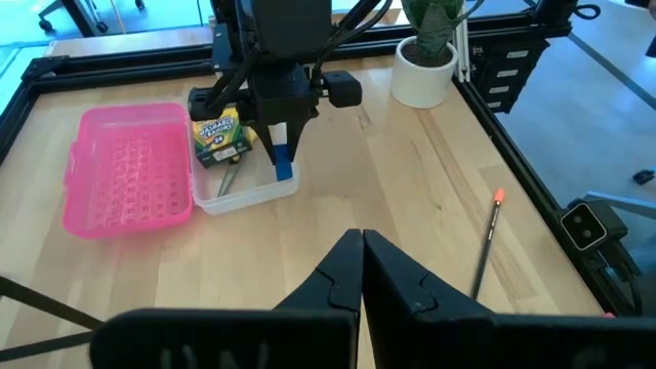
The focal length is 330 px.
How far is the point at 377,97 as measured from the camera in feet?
1.850

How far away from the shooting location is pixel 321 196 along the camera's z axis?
0.440m

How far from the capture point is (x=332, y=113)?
1.769 ft

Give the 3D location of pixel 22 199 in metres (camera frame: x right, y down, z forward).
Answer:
(-0.408, 0.015, 0.434)

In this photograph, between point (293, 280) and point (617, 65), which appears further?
point (617, 65)

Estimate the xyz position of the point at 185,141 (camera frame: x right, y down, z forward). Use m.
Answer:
(-0.218, -0.069, 0.493)

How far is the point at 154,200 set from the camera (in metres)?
0.431

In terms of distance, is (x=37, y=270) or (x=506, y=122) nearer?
(x=37, y=270)

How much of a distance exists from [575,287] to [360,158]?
0.299 metres

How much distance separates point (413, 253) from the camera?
389mm

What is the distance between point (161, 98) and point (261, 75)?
1.122 feet

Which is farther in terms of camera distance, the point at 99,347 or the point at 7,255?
the point at 7,255

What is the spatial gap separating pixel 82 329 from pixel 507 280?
456 mm

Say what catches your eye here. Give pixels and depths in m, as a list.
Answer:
- crayon box (219, 138): 0.455 m

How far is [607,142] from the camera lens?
1.654 metres

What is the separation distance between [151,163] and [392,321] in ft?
1.595

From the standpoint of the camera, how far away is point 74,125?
51.9 cm

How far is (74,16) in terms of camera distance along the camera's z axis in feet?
6.142
